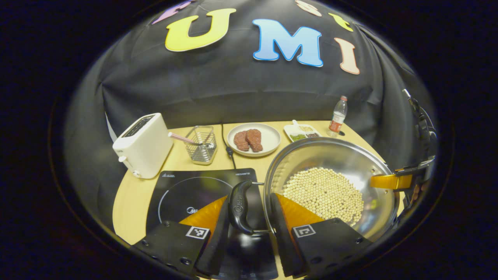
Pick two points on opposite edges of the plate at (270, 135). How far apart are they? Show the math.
Real size ≈ 19.2 cm
Edge pixels: (227, 139), (280, 139)
Size in pixels = 280 - 227 = 53 px
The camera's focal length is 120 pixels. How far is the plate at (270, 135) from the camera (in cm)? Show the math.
Distance from the camera = focal length * real size / size in pixels = 120 * 19.2 / 53 = 43.5 cm
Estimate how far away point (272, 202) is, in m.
0.121
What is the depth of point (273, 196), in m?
0.130
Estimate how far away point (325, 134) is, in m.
0.508
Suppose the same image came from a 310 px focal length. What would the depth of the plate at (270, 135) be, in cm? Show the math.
Distance from the camera = focal length * real size / size in pixels = 310 * 19.2 / 53 = 112.3 cm
